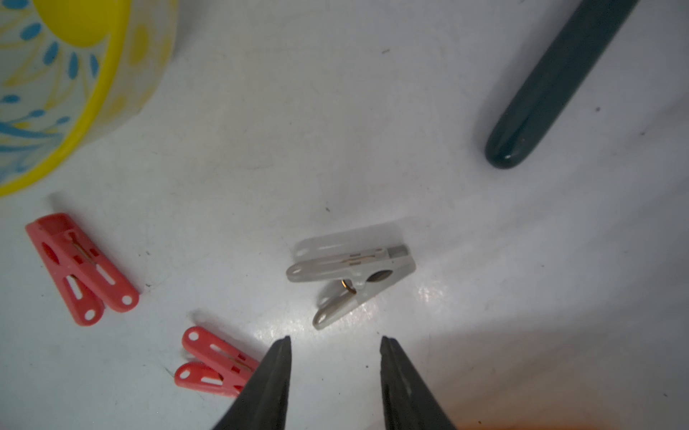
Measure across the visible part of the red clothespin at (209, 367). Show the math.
Physical size ~ 3.2 cm
Opposite edges: (196, 390), (225, 342)
Size in the image = sqrt((225 - 196)**2 + (390 - 342)**2) = 56 px
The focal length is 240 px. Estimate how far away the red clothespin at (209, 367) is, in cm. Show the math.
Depth = focal length * physical size / size in the image = 240 * 3.2 / 56 = 13.7 cm
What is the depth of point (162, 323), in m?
0.13
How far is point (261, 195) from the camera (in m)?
0.11
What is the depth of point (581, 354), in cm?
11.8
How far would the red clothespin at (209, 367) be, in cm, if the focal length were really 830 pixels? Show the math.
Depth = focal length * physical size / size in the image = 830 * 3.2 / 56 = 47.4 cm
